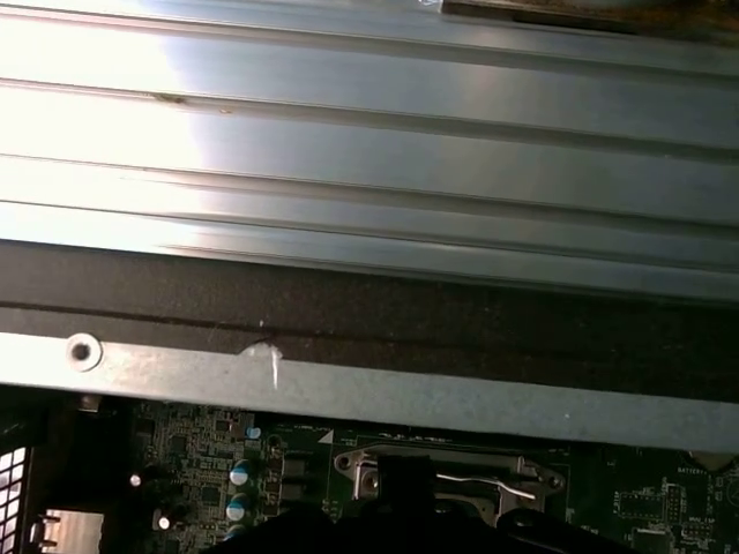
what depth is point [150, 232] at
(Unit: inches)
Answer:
Point [150, 232] sits about 9.3 inches away.
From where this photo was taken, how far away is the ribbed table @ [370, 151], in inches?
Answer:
About 9.3 inches from the camera.
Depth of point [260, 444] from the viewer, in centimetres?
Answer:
About 20.3 centimetres from the camera.
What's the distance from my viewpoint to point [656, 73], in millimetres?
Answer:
Roughly 238 millimetres.
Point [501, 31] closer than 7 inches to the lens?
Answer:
no
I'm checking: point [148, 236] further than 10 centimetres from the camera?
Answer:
yes
